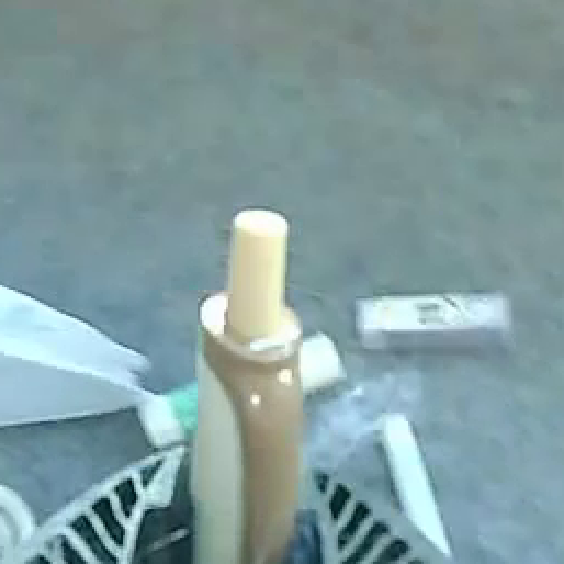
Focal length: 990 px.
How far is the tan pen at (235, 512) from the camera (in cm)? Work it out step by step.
True size ≈ 1.2 cm
Edge pixels: (195, 511), (296, 516)
Apparent size = √((296 - 195)² + (516 - 511)²) = 101 px
Distance from the camera = focal length · true size / apparent size = 990 · 1.2 / 101 = 11.8 cm
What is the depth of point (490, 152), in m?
0.447
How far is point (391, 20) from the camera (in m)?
0.503
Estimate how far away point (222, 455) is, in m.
0.114
